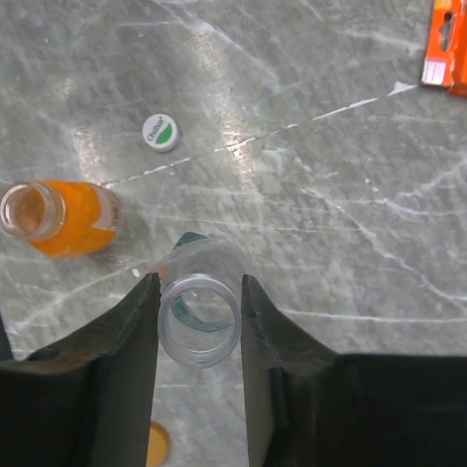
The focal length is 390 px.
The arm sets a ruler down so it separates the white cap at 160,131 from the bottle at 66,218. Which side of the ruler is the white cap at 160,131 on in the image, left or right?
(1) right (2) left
1
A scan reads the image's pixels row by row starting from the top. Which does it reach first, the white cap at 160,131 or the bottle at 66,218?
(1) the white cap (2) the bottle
1
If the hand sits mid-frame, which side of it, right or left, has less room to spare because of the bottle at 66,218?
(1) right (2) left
2
